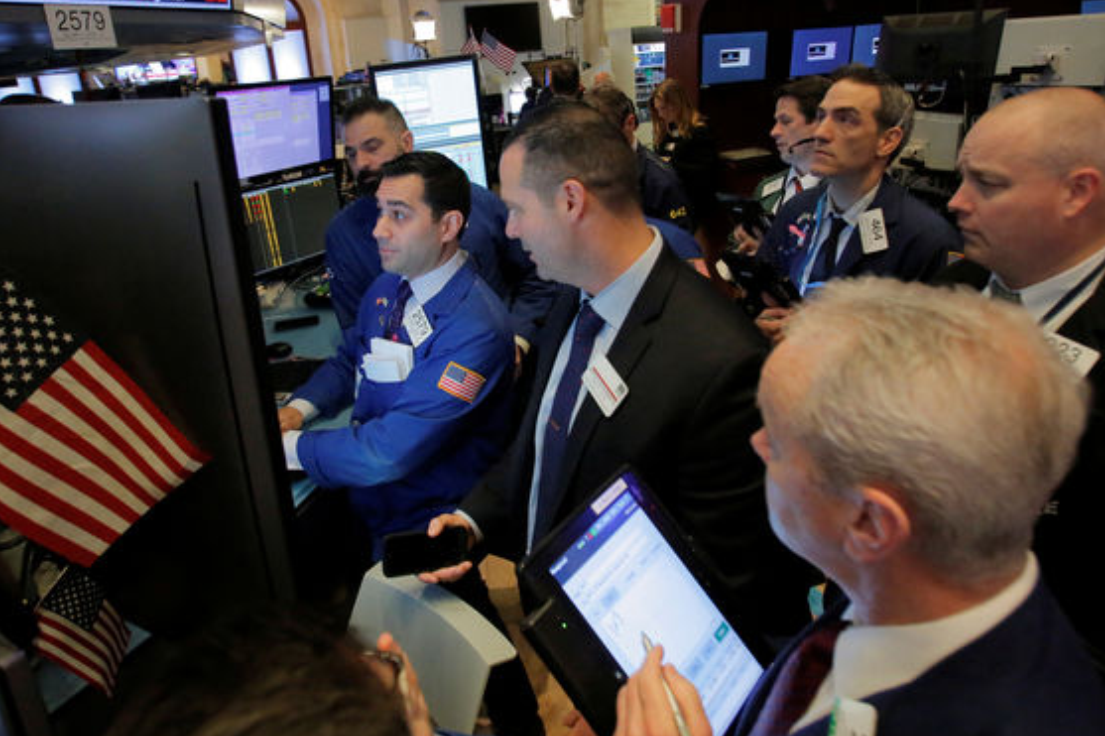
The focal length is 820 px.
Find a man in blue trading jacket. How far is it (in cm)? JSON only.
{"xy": [409, 364], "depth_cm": 143.7}
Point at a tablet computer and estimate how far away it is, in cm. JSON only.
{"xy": [629, 602], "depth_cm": 88.0}
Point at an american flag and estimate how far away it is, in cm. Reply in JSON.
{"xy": [42, 415], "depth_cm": 84.6}
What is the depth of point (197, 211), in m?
0.753
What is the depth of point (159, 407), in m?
0.878
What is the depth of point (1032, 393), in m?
0.661
